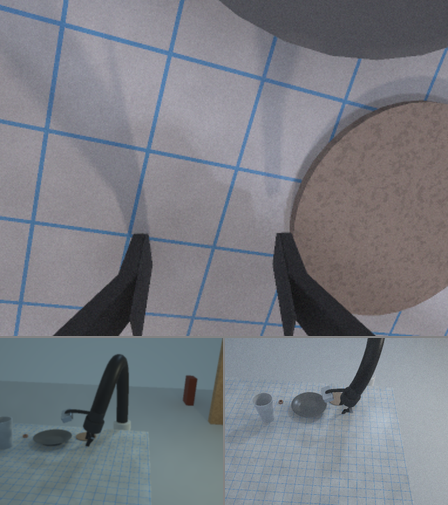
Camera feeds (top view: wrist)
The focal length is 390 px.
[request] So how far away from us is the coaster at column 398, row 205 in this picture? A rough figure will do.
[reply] 0.15 m.
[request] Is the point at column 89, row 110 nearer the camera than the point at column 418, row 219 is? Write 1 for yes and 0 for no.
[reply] 1
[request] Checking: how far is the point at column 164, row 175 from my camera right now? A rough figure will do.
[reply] 0.13 m.
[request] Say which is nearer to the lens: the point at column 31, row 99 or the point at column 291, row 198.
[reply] The point at column 31, row 99.
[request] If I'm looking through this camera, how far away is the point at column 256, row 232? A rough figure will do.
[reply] 0.15 m.
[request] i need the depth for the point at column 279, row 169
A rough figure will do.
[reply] 0.14 m.
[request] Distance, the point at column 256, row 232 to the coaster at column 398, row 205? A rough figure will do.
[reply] 0.06 m.
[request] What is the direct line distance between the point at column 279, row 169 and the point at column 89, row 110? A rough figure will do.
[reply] 0.07 m.
